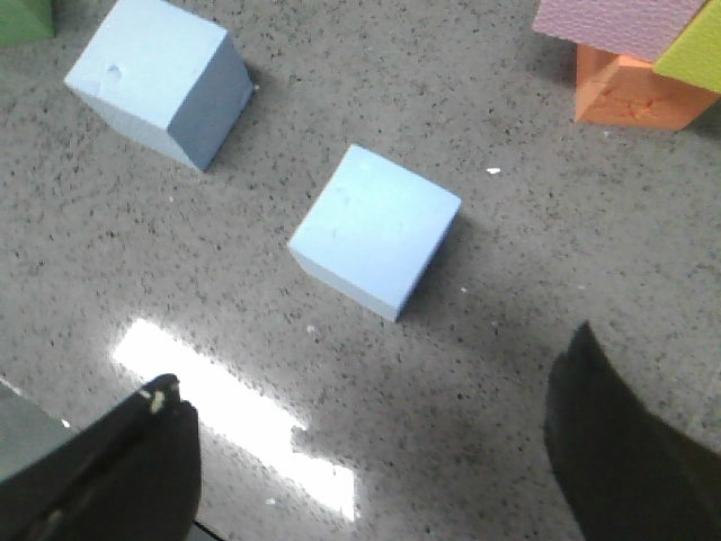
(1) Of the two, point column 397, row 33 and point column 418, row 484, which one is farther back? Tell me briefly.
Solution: Point column 397, row 33 is more distant.
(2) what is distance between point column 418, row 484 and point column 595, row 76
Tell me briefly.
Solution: Roughly 23.3 cm in a straight line.
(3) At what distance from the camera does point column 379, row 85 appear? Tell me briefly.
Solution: 33.1 cm, roughly.
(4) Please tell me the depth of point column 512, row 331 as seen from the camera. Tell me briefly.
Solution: About 29.8 cm.
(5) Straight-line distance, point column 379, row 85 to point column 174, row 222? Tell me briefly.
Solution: Around 14.4 cm.
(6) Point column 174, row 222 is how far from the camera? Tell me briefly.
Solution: Point column 174, row 222 sits about 31.6 cm away.
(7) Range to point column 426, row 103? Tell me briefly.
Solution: That's 32.8 cm.
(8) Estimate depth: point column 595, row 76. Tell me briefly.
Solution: Approximately 29.8 cm.
